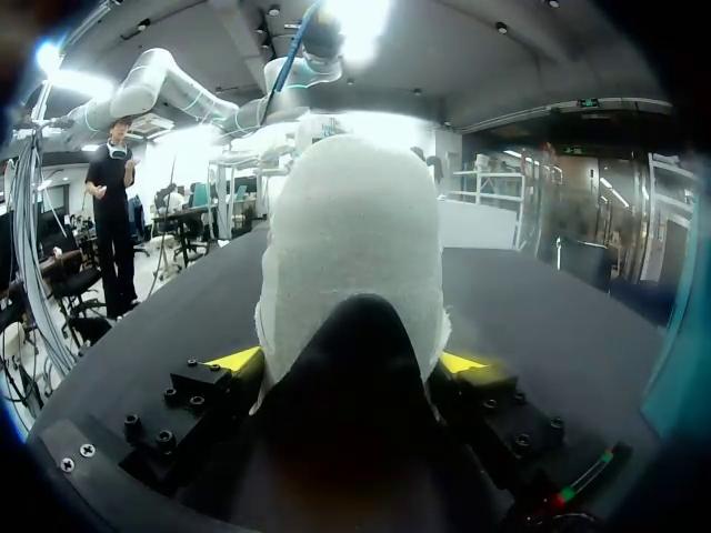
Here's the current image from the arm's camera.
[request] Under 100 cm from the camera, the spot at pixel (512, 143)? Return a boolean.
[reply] false
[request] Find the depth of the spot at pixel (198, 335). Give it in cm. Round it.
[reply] 15 cm
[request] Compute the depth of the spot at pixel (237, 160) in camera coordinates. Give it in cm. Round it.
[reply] 162 cm
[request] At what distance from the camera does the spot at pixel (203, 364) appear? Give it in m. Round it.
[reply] 0.07 m
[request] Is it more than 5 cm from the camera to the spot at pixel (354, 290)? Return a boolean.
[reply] true
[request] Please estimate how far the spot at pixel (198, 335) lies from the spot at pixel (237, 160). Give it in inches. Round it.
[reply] 75 in
